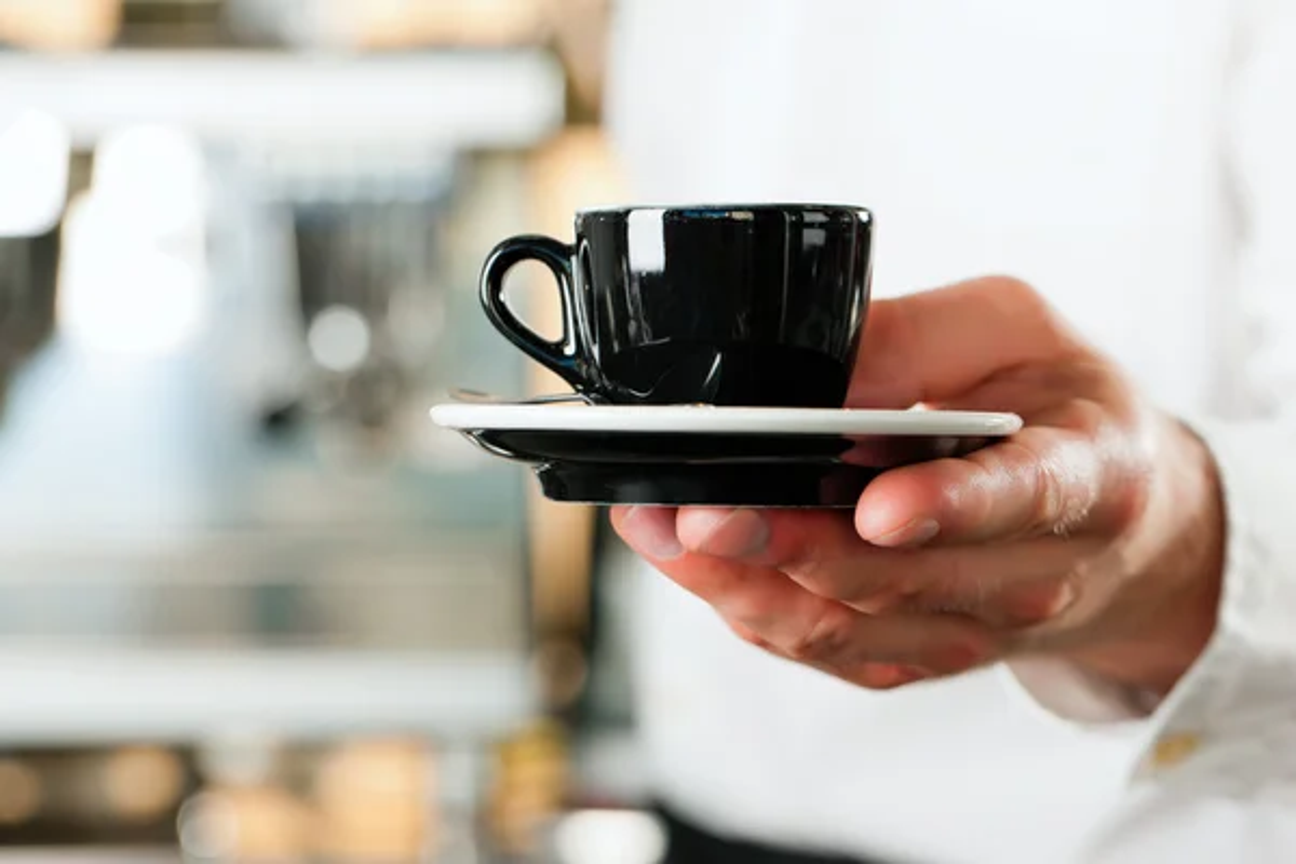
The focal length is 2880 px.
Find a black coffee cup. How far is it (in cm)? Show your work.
Location: (703, 301)
Opposite edges: (482, 305), (867, 301)
Span in pixels = √((867 - 482)² + (305 - 301)²) = 385 px
Physical span ≈ 8.9 cm
Depth = focal length × physical span / span in pixels = 2880 × 8.9 / 385 = 66.6 cm
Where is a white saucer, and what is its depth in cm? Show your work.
Location: (726, 420)
Opposite edges: (433, 415), (1020, 424)
Span in pixels = √((1020 - 433)² + (424 - 415)²) = 587 px
Physical span ≈ 11.5 cm
Depth = focal length × physical span / span in pixels = 2880 × 11.5 / 587 = 56.4 cm
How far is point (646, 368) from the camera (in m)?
0.672
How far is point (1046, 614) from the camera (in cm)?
66.8
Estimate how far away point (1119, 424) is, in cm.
65.9
